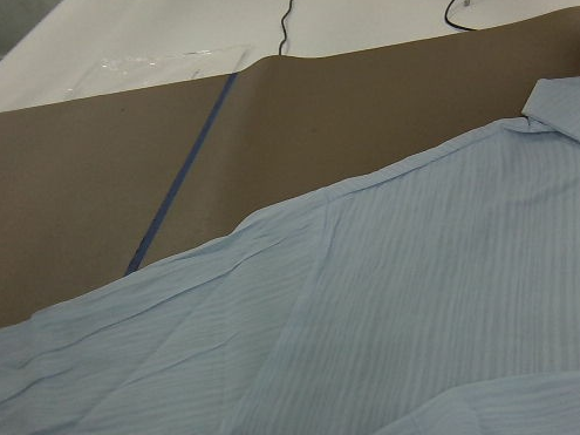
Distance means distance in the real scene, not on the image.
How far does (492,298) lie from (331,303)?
0.322 ft

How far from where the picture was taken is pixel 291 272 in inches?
14.67

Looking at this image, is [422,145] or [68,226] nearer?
[422,145]

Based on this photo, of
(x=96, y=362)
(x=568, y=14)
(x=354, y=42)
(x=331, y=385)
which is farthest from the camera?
(x=354, y=42)

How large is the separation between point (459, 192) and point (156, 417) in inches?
9.60

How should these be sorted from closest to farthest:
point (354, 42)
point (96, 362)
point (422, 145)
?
point (96, 362), point (422, 145), point (354, 42)

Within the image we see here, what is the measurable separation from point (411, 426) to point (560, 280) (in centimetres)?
11.7

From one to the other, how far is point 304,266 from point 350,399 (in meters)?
0.105

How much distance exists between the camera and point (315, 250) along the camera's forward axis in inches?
14.89

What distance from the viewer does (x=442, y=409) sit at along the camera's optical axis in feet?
0.884

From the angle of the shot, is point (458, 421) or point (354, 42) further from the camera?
point (354, 42)

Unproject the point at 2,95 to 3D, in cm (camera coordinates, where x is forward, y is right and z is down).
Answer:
(108.8, -55.8, -23.7)

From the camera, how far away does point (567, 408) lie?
0.811 feet

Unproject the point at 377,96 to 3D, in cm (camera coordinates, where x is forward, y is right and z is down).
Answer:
(47.5, 7.7, -10.6)

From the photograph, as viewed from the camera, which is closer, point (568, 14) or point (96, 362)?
point (96, 362)

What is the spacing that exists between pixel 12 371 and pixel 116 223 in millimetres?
143

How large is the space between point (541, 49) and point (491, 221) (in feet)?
0.618

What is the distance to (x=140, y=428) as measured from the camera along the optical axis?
33.0 centimetres

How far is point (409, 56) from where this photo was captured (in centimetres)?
50.1

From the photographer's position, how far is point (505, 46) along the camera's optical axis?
0.460 meters

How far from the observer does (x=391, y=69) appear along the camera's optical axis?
0.496m

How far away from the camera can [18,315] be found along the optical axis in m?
0.444

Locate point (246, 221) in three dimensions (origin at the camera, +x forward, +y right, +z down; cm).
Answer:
(42.3, -3.3, 0.3)
